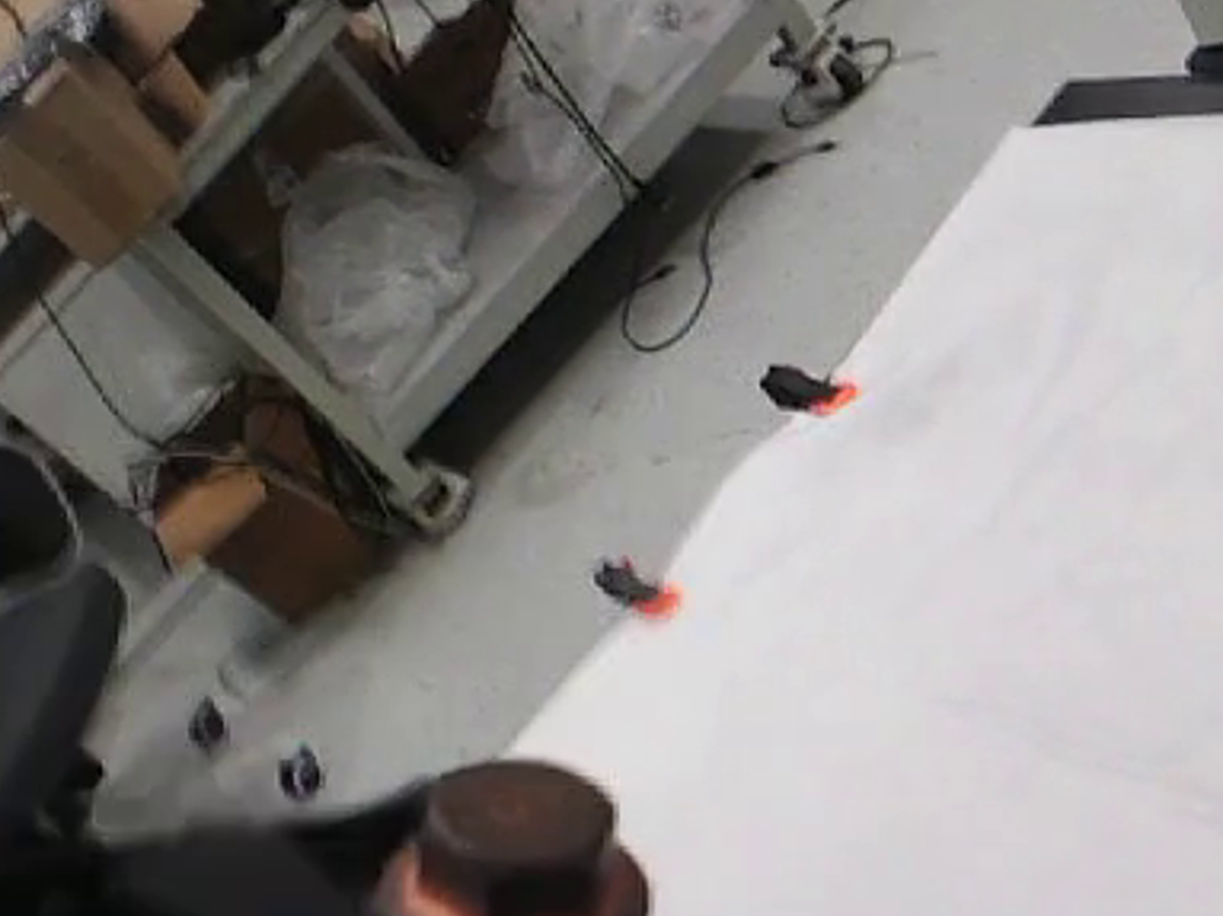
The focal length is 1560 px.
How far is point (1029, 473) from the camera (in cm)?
61.5
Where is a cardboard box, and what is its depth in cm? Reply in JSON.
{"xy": [87, 164], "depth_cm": 220.6}
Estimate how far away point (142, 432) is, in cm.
304.9
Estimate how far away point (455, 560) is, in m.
2.590
